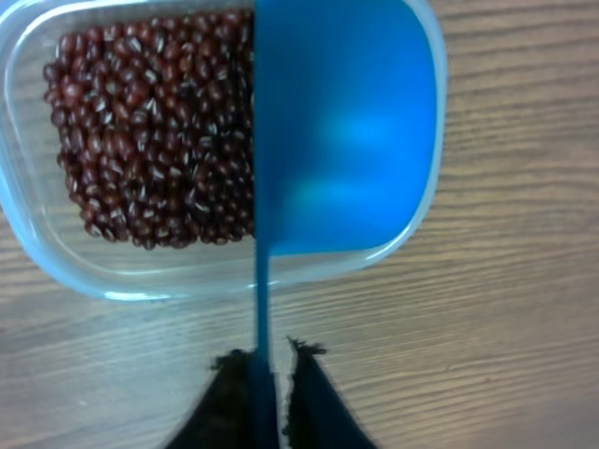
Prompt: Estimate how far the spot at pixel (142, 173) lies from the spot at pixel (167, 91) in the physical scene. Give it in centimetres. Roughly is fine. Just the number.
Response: 3

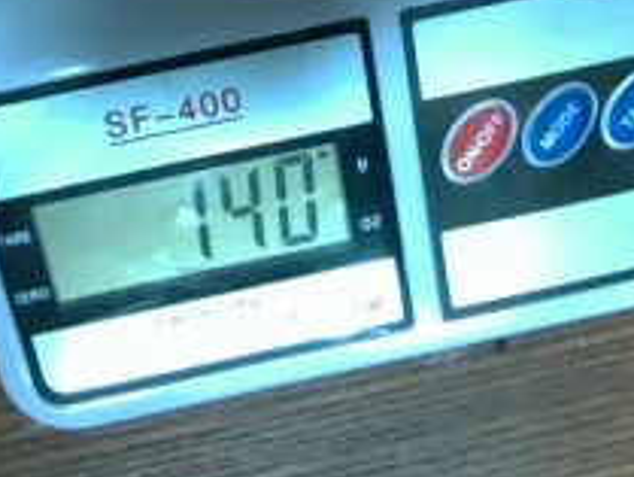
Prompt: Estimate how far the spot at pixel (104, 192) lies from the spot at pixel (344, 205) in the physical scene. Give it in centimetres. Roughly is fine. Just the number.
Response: 4

